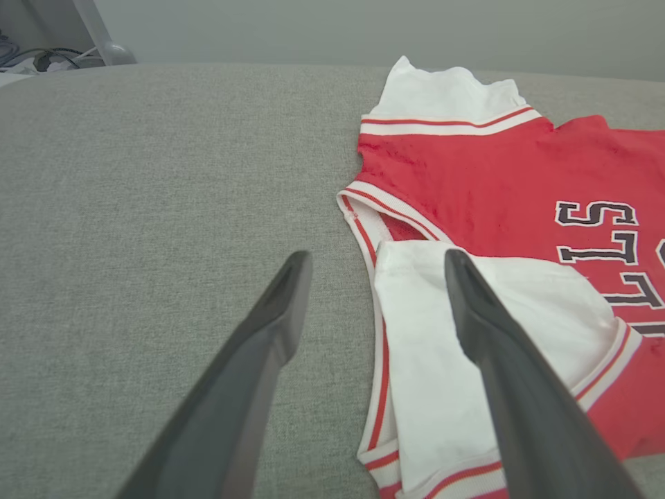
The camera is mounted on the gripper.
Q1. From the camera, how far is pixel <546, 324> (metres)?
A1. Close to 0.183 m.

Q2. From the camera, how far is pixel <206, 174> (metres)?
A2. Close to 0.243 m.

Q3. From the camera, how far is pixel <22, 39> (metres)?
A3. Close to 1.013 m.

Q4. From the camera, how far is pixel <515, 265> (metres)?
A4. Close to 0.200 m.

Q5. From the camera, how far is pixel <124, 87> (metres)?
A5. Close to 0.304 m.

